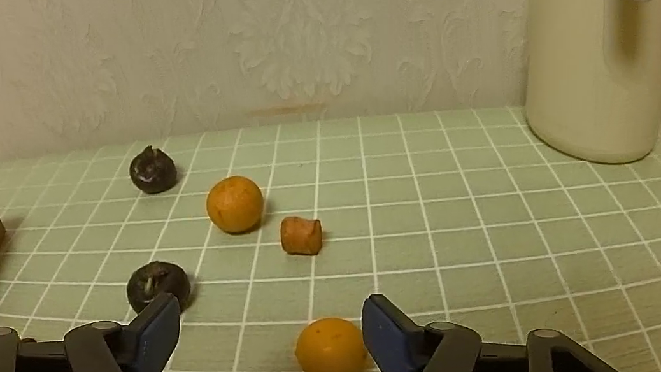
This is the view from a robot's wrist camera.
Operator: Which way, left or right, should the dark fruit at [152, 170] be dragged across the image to reach the orange fruit at [329, 345]?
Robot: right
Operator: If the gripper picked up the dark fruit at [152, 170], would it bring it closer to the camera or farther from the camera to place it at the orange fruit at [329, 345]?
Robot: closer
Operator: In the image, is the orange fruit at [329, 345] up or down from the dark fruit at [152, 170]?
Robot: down
Operator: Assess: is the dark fruit at [152, 170] narrow enough for a finger spread of 2.5cm?
Robot: no
